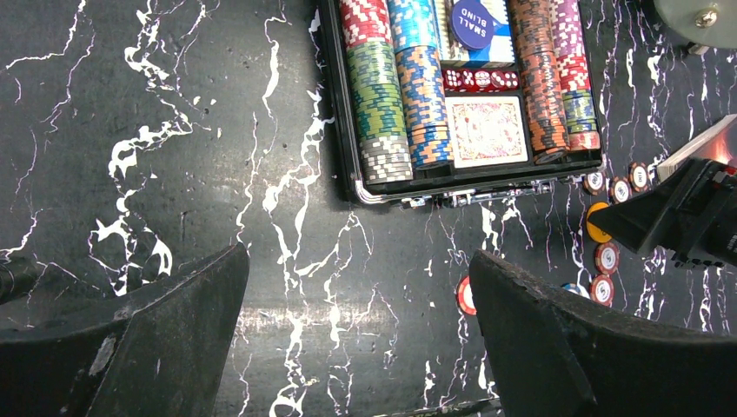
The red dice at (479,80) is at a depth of 35.2 centimeters.
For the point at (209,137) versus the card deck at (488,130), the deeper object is the card deck at (488,130).
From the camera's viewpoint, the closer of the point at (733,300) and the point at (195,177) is the point at (195,177).
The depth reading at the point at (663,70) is 52.2 centimeters.
